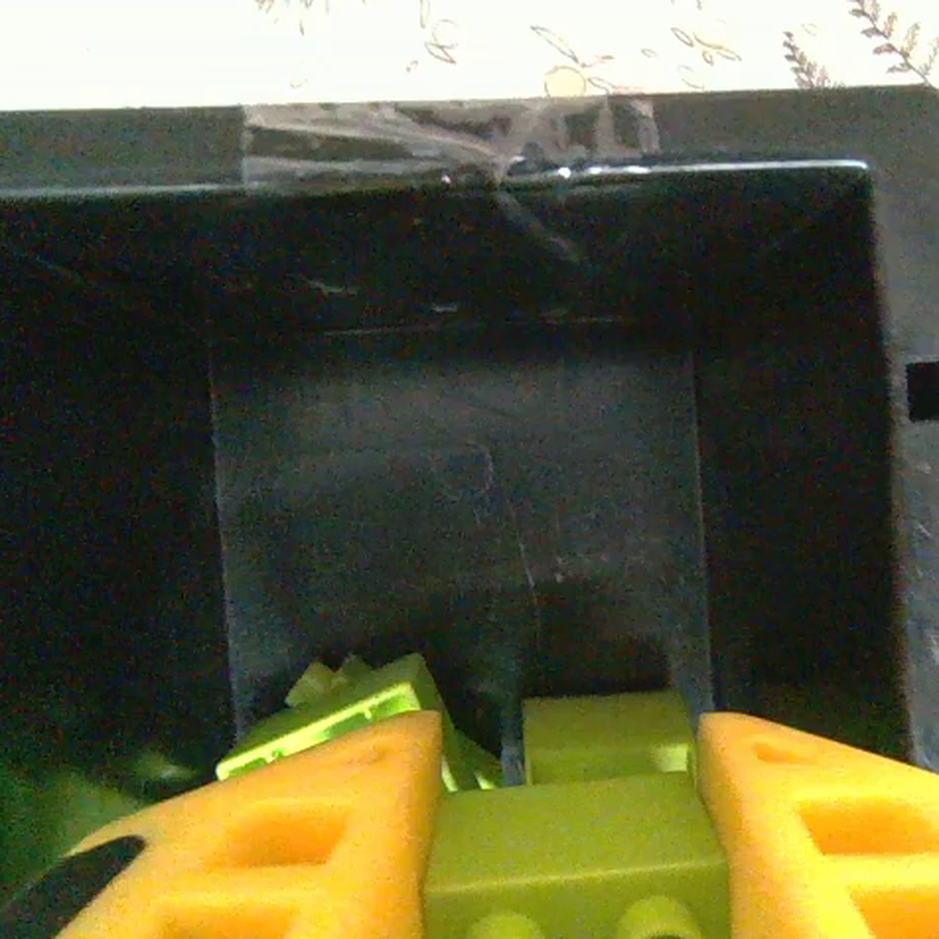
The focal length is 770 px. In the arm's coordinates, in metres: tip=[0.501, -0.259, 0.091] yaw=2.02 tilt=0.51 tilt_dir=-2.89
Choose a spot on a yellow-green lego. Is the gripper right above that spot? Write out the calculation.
Yellow-green lego: at (573, 851)
Going straight down, the gripper lands at: (573, 747)
Offset right in the image ~ -0.002 m
Offset up in the image ~ -0.004 m
Image right, in the arm's axes = (cos(yaw), sin(yaw)) = (cos(2.02), sin(2.02)) = (-0.434, 0.901)
Image up, in the arm's axes = (-sin(yaw), cos(yaw)) = (-0.901, -0.434)
Move = offset right * image right + offset up * image up = -0.002 * (-0.434, 0.901) + (-0.004) * (-0.901, -0.434) = (0.004, 0.000) m
Target = tip + move = (0.501, -0.259) + (0.004, 0.000) = (0.505, -0.259) m
Length of the move = sqrt(0.004**2 + 0.000**2) = 0.004 m
Lined up (within 0.02 m)? 0.004 < 0.02, so yes
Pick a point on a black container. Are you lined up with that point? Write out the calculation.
Black container: at (454, 466)
Going straight down, the gripper lands at: (573, 747)
Offset right in the image ~ -0.016 m
Offset up in the image ~ 0.038 m
Image right, in the arm's axes = (cos(yaw), sin(yaw)) = (cos(2.02), sin(2.02)) = (-0.434, 0.901)
Image up, in the arm's axes = (-sin(yaw), cos(yaw)) = (-0.901, -0.434)
Move = offset right * image right + offset up * image up = -0.016 * (-0.434, 0.901) + 0.038 * (-0.901, -0.434) = (-0.027, -0.031) m
Target = tip + move = (0.501, -0.259) + (-0.027, -0.031) = (0.474, -0.290) m
Length of the move = sqrt((-0.027)**2 + (-0.031)**2) = 0.041 m
Lined up (within 0.02 m)? 0.041 >= 0.02, so no
